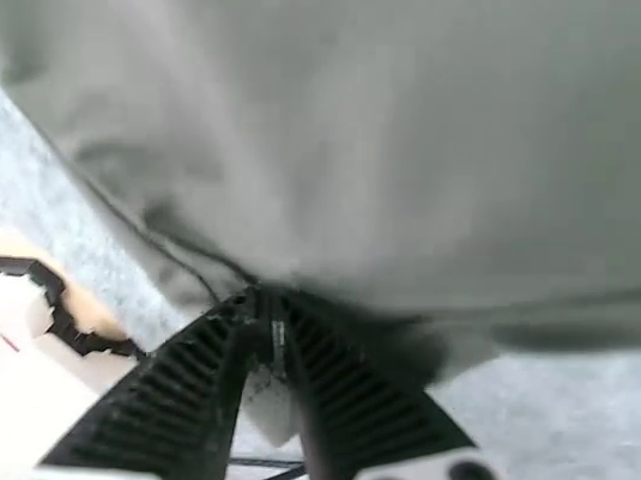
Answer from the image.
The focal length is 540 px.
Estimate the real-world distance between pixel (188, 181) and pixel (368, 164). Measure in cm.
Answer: 5
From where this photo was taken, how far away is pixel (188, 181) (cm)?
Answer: 13
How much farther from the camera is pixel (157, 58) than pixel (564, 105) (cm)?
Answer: 2
